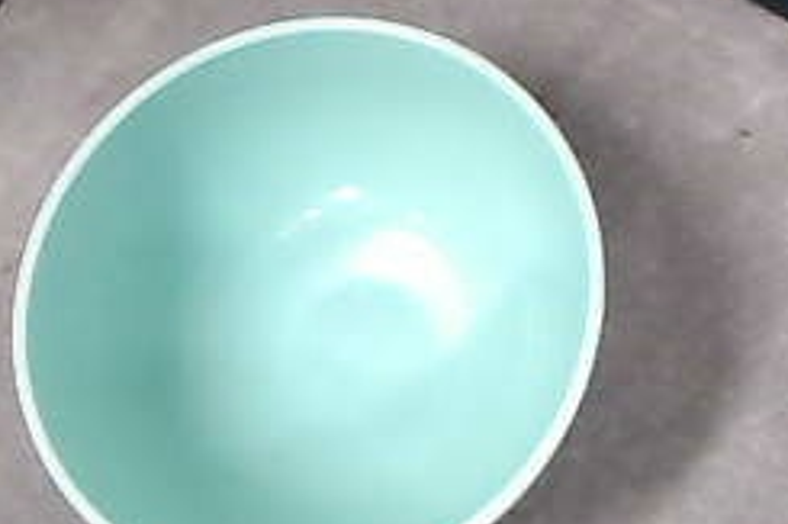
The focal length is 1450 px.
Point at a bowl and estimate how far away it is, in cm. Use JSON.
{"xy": [310, 303], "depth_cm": 34.1}
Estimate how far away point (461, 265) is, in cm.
32.9
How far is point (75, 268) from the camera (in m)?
0.318
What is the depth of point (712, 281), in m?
0.318
